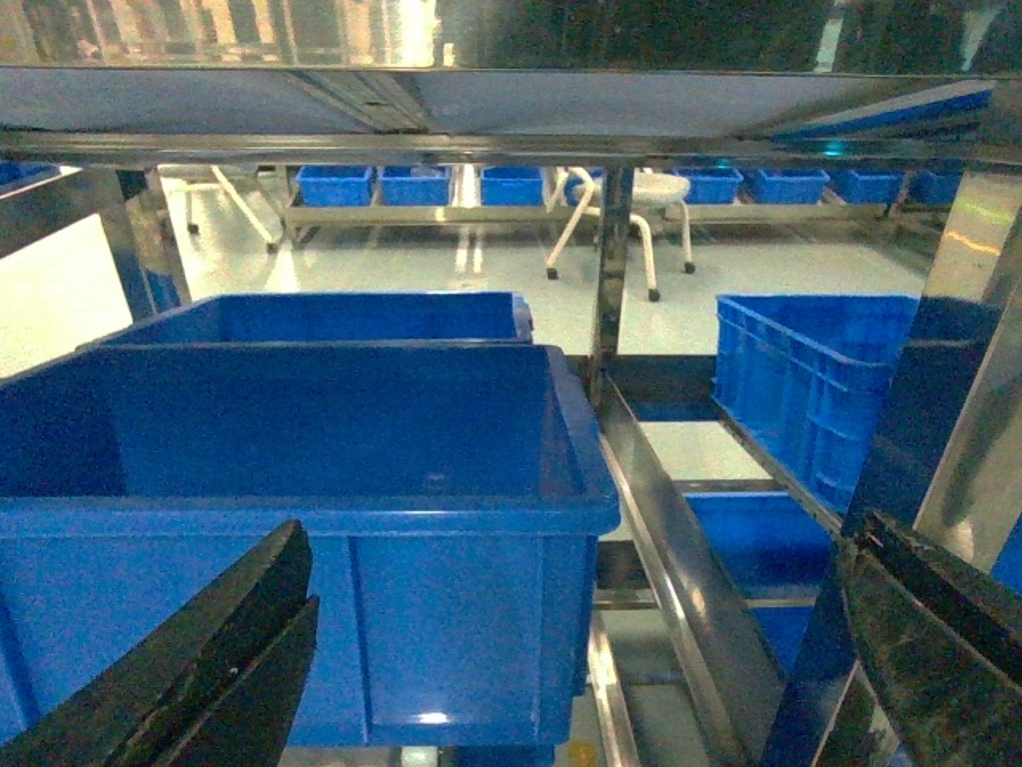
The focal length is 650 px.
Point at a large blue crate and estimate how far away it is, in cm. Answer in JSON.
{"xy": [261, 318], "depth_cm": 99.4}
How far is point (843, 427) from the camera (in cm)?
63.8
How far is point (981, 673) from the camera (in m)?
0.075
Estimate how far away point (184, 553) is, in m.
0.330
